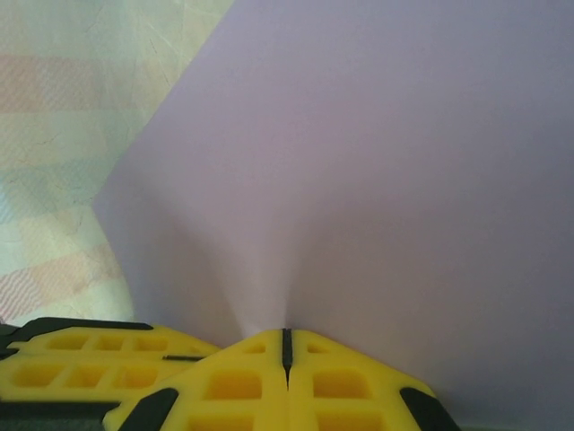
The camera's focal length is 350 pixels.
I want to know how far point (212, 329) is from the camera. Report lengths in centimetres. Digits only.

12.1

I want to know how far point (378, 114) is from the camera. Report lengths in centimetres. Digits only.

6.2

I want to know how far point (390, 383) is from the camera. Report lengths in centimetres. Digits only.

6.4

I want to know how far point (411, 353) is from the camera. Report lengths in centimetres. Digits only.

7.1

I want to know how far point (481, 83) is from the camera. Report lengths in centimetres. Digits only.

5.1

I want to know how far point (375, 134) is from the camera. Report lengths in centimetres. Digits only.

6.3

